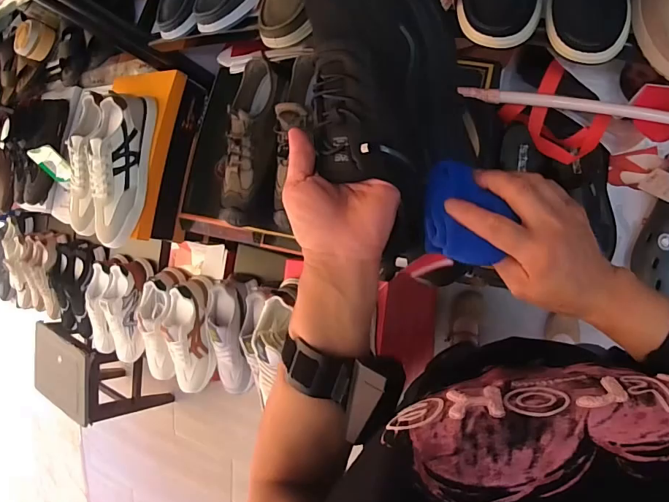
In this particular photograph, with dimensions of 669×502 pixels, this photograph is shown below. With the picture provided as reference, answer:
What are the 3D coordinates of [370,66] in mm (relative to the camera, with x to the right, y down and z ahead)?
(21, -131, 301)

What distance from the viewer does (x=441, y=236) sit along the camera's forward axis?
32.7 cm

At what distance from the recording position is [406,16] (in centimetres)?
29.7

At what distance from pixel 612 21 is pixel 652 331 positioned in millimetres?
348

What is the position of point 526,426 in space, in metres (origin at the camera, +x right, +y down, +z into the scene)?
(0.099, 0.094, 0.209)

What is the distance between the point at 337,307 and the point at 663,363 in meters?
0.26

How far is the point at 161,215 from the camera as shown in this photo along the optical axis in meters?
0.83

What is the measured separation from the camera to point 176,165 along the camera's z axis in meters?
0.84

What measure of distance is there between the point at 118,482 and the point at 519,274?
209.7 cm

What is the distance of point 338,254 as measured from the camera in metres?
0.32

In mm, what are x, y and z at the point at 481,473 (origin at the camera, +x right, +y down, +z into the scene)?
(68, 110, 192)

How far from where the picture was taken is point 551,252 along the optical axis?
293 millimetres

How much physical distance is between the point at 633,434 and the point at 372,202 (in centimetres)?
22.7

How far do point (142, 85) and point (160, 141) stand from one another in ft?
0.46

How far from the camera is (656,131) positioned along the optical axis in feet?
1.69

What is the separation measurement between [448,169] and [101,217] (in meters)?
0.66

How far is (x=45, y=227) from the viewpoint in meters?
1.31

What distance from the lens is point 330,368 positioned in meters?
0.32
